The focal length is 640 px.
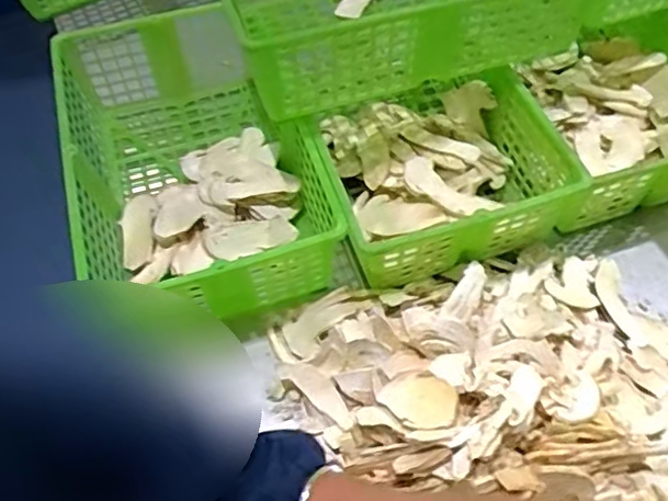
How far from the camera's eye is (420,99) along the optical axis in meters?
0.754

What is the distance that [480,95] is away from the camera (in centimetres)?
65.6

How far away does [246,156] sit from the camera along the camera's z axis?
2.174 feet

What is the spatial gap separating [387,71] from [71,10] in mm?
496

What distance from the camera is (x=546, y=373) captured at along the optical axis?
0.513m

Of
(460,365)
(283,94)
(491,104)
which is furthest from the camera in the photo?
(491,104)

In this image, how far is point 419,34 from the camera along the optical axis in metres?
0.540

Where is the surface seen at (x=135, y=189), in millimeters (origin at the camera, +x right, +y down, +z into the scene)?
(-208, -64, 680)

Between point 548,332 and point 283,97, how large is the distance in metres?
0.307

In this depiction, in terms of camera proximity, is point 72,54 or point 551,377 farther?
point 72,54

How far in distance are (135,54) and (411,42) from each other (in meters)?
0.333

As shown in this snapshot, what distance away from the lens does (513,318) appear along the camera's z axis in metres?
0.536

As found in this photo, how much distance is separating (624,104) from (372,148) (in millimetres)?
284

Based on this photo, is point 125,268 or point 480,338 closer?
point 480,338

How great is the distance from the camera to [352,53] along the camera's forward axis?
0.540 m

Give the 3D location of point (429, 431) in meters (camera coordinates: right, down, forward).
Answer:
(0.073, 0.137, 0.485)

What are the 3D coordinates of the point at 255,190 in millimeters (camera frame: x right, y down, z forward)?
(-77, -59, 627)

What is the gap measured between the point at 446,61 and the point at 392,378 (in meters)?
0.291

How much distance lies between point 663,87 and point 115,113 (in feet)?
2.021

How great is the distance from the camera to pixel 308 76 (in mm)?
552

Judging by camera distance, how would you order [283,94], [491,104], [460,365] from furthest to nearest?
[491,104], [283,94], [460,365]

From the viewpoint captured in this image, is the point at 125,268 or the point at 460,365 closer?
the point at 460,365

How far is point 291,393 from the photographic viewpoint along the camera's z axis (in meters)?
0.548
